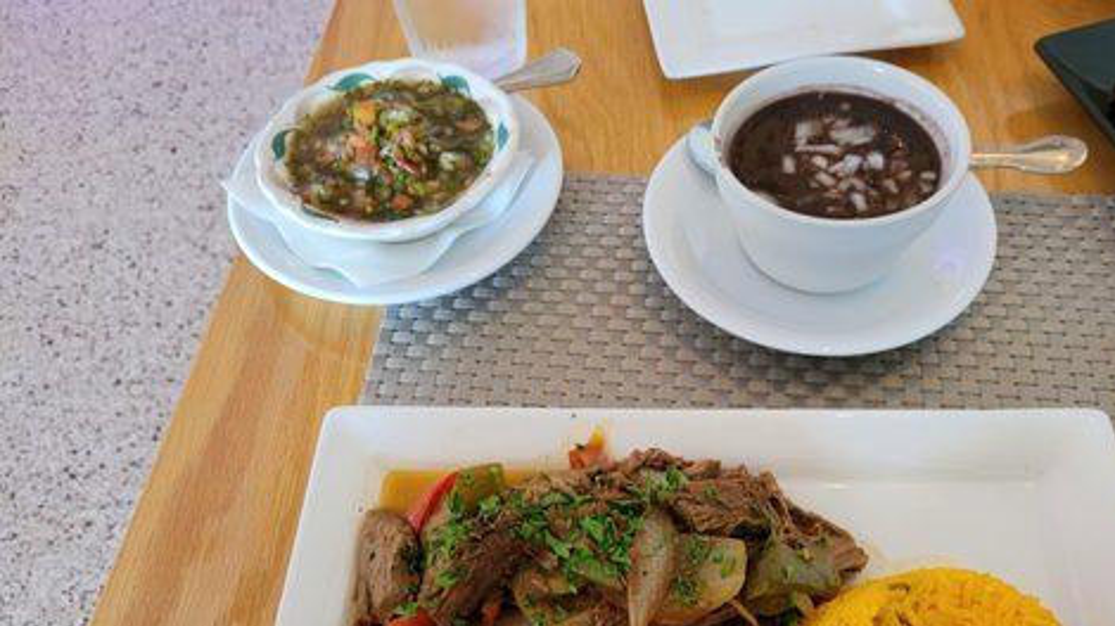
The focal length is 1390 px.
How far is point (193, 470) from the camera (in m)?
0.548
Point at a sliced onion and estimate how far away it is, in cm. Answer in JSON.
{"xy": [703, 579], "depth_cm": 46.8}
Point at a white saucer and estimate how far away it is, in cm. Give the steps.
Pixel: (793, 311)
Edge pixels: (646, 245), (978, 292)
Apparent span = √((978 - 646)² + (292 - 245)²) = 335 px
Real span ≈ 13.7 cm
Depth = focal length · real span / apparent span = 1390 · 13.7 / 335 = 56.8 cm
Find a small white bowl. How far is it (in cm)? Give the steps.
Pixel: (349, 81)
Edge pixels: (255, 174), (515, 122)
Apparent span = √((515 - 255)² + (174 - 122)²) = 265 px
Real span ≈ 11.2 cm
Depth = focal length · real span / apparent span = 1390 · 11.2 / 265 = 58.7 cm
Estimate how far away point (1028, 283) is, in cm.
59.7
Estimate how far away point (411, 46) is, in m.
0.686
